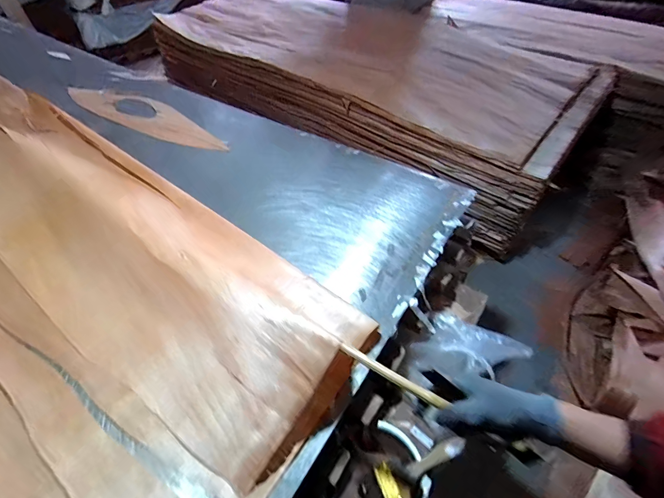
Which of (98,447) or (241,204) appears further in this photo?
(241,204)

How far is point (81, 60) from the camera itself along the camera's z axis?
138.1 cm

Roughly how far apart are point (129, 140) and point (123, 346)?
661mm

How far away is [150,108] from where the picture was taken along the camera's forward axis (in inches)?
44.23

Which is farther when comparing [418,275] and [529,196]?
[529,196]

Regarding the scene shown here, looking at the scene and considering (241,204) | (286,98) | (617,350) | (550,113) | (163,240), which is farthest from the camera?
(286,98)

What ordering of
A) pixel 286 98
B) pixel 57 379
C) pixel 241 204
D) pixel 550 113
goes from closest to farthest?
pixel 57 379
pixel 241 204
pixel 550 113
pixel 286 98

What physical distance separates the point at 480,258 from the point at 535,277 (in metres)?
1.16

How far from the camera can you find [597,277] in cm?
183.3

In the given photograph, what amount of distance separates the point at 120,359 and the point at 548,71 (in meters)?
2.27

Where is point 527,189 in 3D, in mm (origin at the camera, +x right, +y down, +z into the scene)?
(783, -241, 1460)

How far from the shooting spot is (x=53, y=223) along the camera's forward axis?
2.407ft

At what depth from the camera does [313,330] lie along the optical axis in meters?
0.53

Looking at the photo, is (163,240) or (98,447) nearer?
(98,447)

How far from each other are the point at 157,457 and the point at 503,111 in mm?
1787

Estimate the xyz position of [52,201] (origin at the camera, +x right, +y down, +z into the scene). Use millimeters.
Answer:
(-613, -103, 763)

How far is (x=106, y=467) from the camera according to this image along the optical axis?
18.80 inches

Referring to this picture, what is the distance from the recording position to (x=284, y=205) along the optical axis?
2.825ft

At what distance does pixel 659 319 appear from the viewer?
126.8 cm

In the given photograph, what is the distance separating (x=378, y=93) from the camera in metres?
1.55

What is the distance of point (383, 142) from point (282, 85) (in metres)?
0.64

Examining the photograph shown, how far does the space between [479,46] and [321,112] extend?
3.157ft

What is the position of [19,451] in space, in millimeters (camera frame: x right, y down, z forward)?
(-421, 273, 475)
